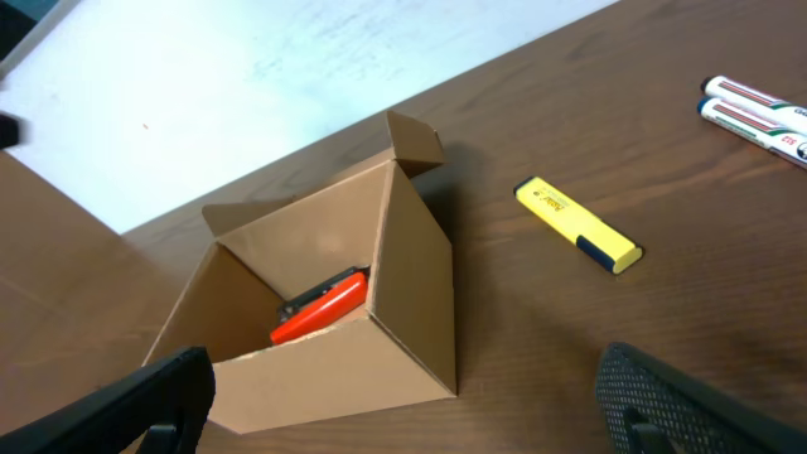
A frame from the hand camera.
Input: Robot, how far are your fingertips from the yellow marker at (600, 241)? In millimeters, please.
Output: 208 mm.
Input: What's the z-distance of the red marker at (346, 296) from the camera? In millimeters, please.
Output: 347 mm.
Input: Quick sanity check: is the box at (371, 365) closer than 300 mm to the end effector tips?
Output: Yes.
Input: How far to the side of the end effector does the red marker at (346, 296) lie? In millimeters, please.
Output: Left by 47 mm.
